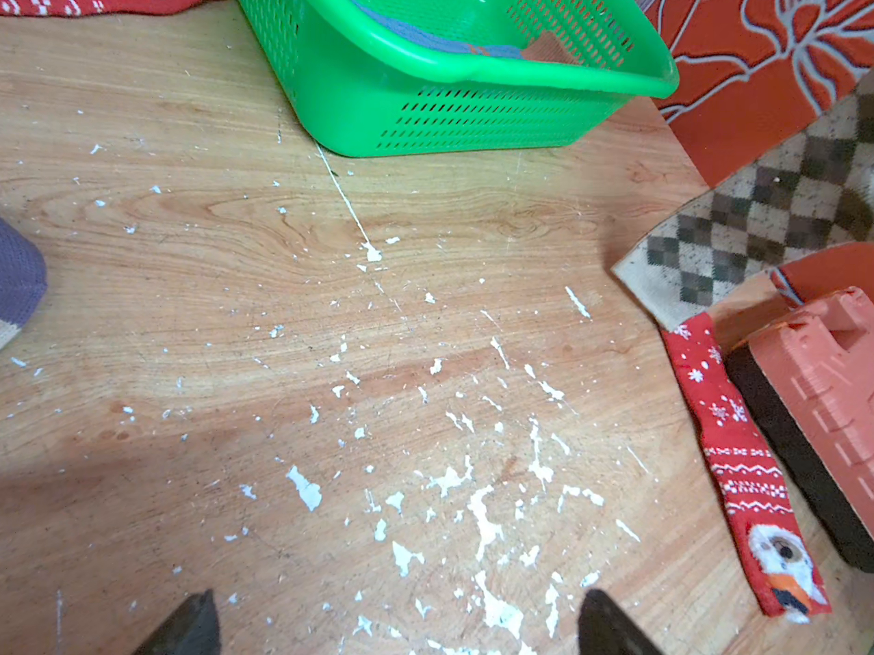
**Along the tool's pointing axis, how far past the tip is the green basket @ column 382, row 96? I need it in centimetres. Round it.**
22 cm

